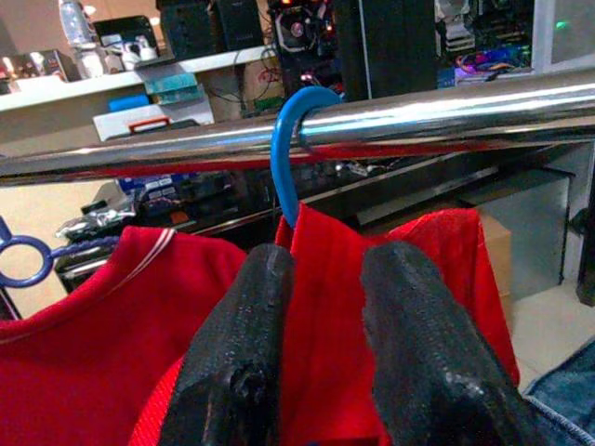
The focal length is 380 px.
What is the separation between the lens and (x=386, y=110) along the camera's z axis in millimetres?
137

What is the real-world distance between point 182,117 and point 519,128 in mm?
1112

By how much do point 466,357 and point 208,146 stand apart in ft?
0.502

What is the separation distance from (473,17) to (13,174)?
1.274 metres

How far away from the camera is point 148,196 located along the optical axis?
0.885 m

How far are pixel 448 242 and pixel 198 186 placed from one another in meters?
0.786

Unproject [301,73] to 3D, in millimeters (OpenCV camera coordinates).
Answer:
(14, -416, 1083)

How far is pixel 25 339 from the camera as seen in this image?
0.907 feet

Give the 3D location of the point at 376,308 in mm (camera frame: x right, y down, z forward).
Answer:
(18, 20, 84)

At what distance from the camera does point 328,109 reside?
0.148m

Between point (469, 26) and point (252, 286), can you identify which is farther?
point (469, 26)

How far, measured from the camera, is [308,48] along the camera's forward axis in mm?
1052

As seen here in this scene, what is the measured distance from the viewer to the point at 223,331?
66 mm

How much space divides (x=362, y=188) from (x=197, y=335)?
2.499 ft

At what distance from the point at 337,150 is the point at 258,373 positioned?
0.343ft

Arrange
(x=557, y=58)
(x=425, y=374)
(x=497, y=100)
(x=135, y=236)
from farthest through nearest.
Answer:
(x=557, y=58), (x=135, y=236), (x=497, y=100), (x=425, y=374)

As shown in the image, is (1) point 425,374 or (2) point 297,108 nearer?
(1) point 425,374

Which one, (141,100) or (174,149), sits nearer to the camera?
(174,149)

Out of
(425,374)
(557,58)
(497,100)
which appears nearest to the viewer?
(425,374)

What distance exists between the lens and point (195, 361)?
64mm

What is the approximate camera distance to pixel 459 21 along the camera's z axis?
44.52 inches

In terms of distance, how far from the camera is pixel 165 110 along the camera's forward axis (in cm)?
110.9

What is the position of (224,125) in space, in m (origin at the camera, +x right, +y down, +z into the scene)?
(-0.035, -0.045, 0.182)
